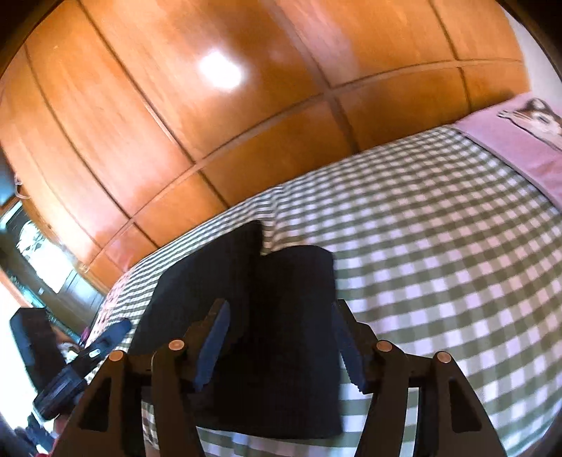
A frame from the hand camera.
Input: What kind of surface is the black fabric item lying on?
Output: A bed with a checked sheet
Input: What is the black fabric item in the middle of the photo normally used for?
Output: It looks like a garment, which is worn on the body as clothing.
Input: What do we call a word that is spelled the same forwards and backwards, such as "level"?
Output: It is called a palindrome.
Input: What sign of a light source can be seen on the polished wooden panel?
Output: There is a bright white reflection on its glossy surface.
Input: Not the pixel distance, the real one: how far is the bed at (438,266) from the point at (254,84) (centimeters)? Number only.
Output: 49.9
